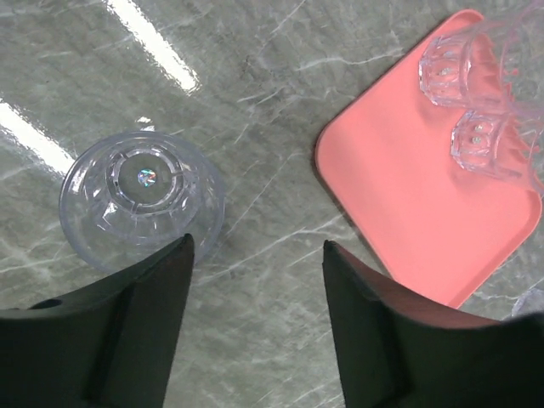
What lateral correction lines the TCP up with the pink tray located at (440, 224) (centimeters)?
Roughly 20.2 centimeters right.
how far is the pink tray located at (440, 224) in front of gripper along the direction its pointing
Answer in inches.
I'd say 5.9 inches.
